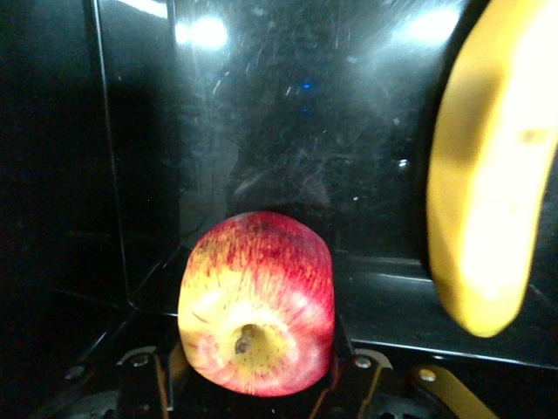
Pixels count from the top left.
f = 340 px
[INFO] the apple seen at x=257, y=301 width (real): 6.0 cm
